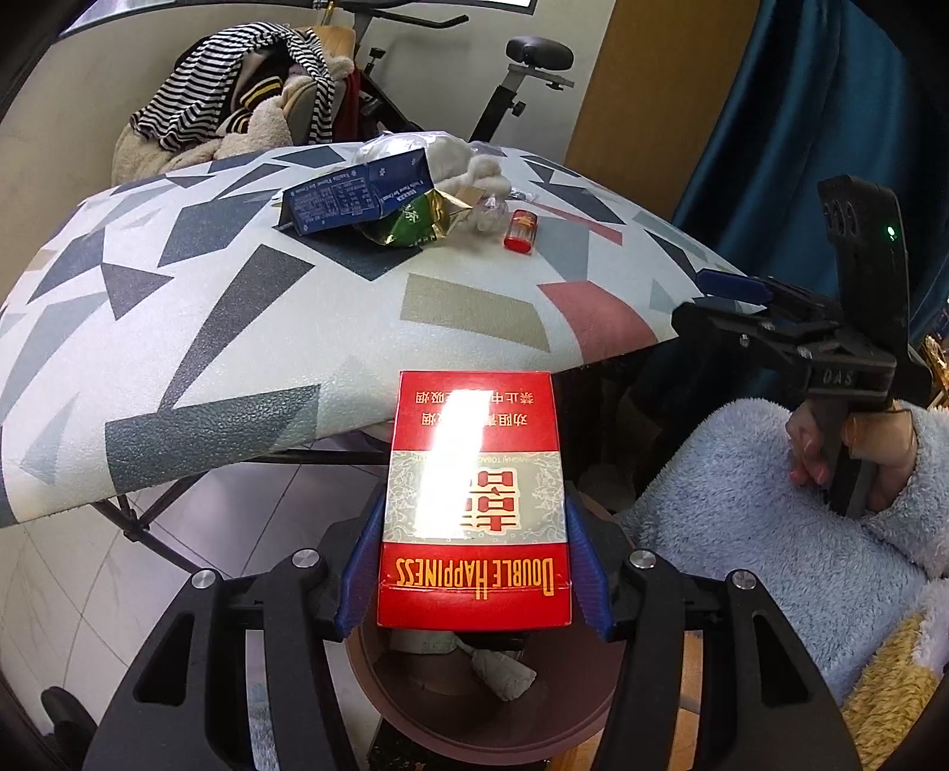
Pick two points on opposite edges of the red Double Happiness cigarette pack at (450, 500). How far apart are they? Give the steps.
True size ≈ 5.4 cm
Opposite edges: (386, 500), (563, 502)
Apparent size = √((563 − 386)² + (502 − 500)²) = 177 px
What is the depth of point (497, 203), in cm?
26.8
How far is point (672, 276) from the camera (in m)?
0.331
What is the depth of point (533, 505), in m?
0.104
